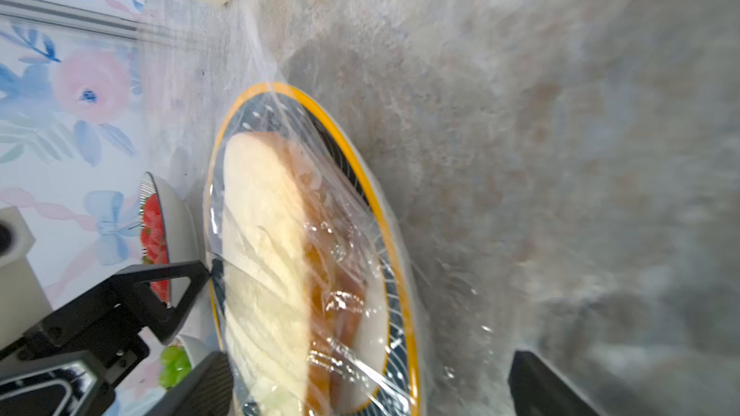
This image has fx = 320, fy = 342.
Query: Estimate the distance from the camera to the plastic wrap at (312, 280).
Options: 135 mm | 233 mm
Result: 135 mm
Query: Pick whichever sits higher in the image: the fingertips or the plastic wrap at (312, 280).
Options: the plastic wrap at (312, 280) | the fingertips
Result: the plastic wrap at (312, 280)
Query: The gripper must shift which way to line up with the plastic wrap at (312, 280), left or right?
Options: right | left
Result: left
